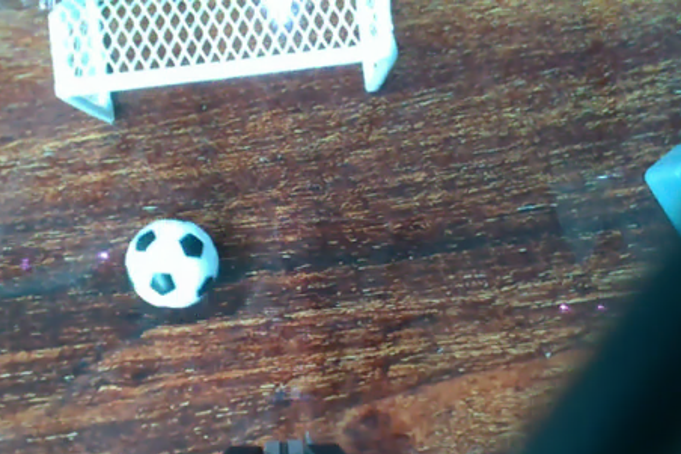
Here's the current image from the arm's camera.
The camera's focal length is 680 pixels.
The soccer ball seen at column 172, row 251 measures 1.4 inches across.
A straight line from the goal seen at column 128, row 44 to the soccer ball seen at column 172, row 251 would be 3.6 inches long.
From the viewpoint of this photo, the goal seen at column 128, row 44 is 11.1 inches away.
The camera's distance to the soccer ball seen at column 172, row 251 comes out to 10.0 inches.
